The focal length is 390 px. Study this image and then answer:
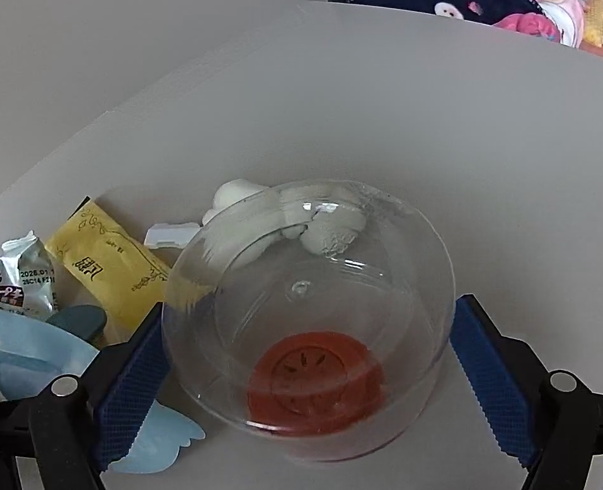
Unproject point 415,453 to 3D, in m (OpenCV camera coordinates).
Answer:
(0.040, 0.076, 0.121)

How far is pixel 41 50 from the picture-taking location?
0.266 metres

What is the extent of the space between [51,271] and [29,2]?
0.831 feet

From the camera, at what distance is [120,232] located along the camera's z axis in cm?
20.8

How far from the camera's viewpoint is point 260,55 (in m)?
0.353

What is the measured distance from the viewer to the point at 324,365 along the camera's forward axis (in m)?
0.100

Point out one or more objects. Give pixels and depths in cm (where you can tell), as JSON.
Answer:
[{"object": "white snack wrapper", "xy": [22, 276], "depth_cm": 17.8}, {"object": "clear plastic dome container", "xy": [315, 283]}, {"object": "yellow packet", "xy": [107, 267], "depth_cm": 18.2}, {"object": "light blue package", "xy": [31, 358], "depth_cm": 10.7}]

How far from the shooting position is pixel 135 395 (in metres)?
0.083

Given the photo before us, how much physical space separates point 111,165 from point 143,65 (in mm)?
149

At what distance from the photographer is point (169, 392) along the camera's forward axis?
0.153 m

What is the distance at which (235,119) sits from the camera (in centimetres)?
27.8

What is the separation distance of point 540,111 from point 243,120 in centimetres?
21.8

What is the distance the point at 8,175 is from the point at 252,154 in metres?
0.264

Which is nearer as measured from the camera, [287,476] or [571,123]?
[287,476]

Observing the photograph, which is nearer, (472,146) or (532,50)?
(472,146)

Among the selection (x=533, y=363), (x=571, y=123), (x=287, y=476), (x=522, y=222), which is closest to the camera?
(x=533, y=363)

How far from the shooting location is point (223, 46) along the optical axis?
0.395 metres

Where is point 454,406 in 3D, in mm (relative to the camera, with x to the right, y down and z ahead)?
(56, 62, 128)
